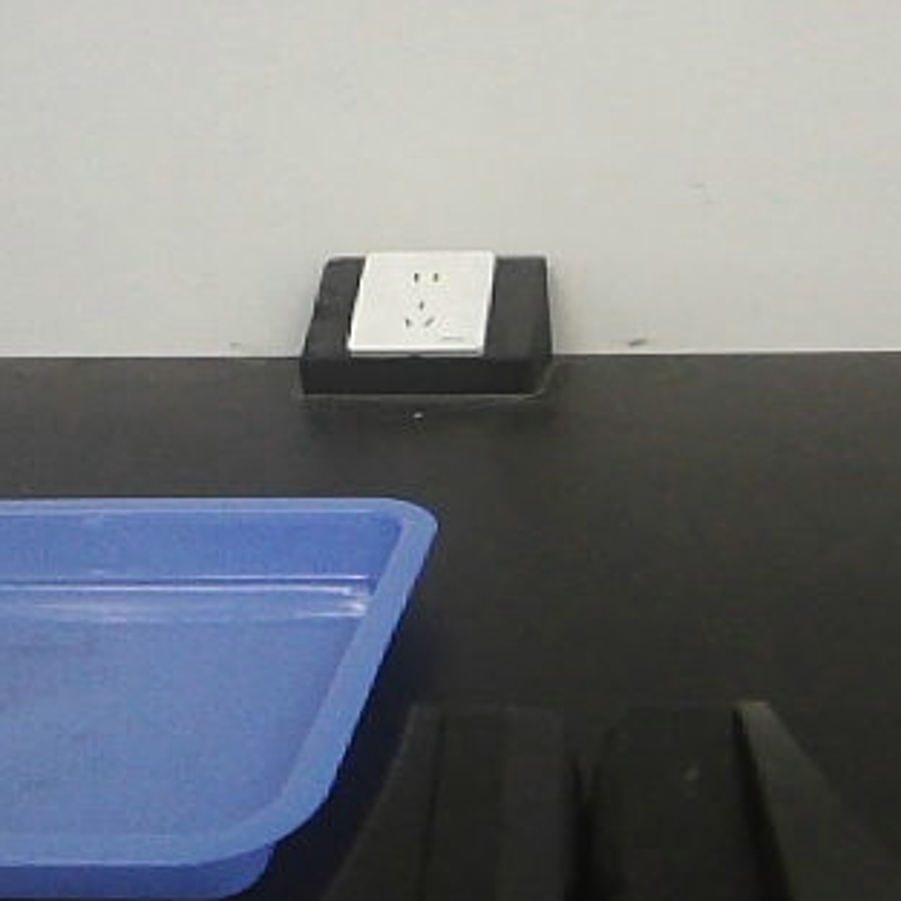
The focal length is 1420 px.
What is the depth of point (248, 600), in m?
0.603
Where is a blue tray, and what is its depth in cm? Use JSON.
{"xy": [179, 646], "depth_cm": 56.5}
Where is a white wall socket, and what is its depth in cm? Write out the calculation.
Pixel: (424, 300)
Opposite edges: (355, 302), (490, 302)
Apparent size = 490 - 355 = 135 px
Actual size ≈ 8.6 cm
Distance = focal length × actual size / apparent size = 1420 × 8.6 / 135 = 90.5 cm
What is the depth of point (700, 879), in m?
0.095
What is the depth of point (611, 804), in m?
0.102
